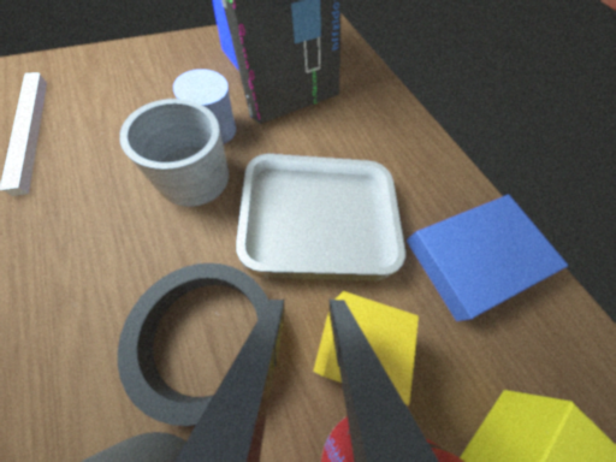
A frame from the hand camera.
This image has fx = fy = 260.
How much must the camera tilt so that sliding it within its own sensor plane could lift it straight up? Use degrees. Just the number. 64
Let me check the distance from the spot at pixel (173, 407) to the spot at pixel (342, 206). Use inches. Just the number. 8
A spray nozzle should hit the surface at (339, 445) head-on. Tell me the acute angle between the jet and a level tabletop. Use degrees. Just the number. 0
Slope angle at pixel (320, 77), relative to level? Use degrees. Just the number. 72
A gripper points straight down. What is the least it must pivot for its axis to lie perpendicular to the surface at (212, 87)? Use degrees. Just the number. 0
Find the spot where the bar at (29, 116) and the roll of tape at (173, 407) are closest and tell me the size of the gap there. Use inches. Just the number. 6
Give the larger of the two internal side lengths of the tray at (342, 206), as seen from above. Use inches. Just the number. 5
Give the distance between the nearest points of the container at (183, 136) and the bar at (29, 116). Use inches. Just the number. 4
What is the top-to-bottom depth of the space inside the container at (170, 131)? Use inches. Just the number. 2
